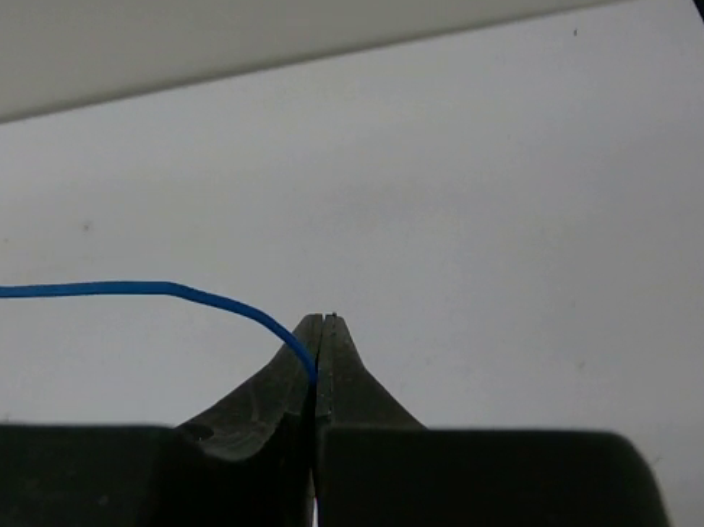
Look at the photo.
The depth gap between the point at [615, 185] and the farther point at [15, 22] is 0.074 metres.
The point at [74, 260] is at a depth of 0.471 metres.
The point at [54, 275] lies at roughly 0.470 metres from the camera.
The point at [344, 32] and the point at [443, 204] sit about 0.190 metres from each other.
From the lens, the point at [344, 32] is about 0.494 metres away.
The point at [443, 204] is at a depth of 0.421 metres.
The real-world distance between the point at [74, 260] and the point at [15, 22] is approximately 0.210 metres.
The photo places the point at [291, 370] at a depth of 0.104 metres.
